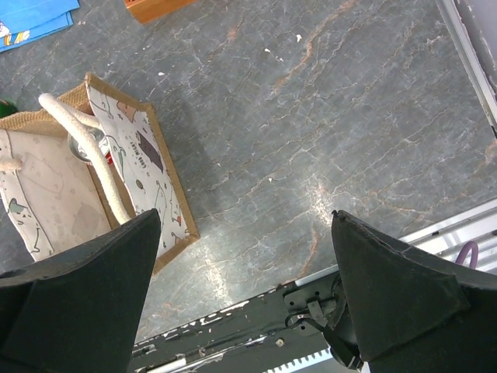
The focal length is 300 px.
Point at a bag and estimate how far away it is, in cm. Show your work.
Location: (63, 201)
Endpoints: (8, 214), (169, 155)
Span in pixels = sqrt((169 - 8)^2 + (214 - 155)^2) = 171 px
Real span: about 20.3 cm
Distance from the camera = focal length * real span / span in pixels = 300 * 20.3 / 171 = 35.6 cm
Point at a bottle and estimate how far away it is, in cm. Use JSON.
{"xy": [9, 108], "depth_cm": 46.3}
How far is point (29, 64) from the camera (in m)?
0.472
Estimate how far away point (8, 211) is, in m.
0.319
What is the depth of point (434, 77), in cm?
41.3
